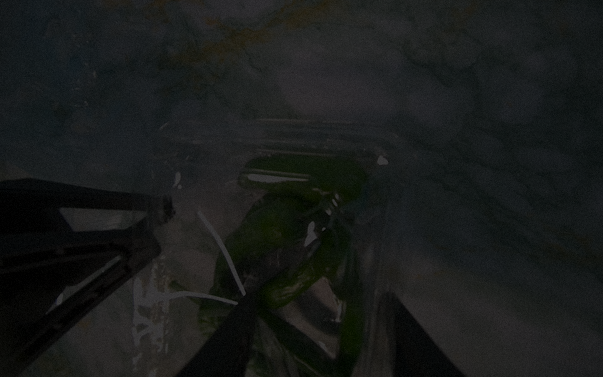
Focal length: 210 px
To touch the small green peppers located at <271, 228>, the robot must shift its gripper 2.5 cm left, 1.2 cm up and 3.6 cm forward.
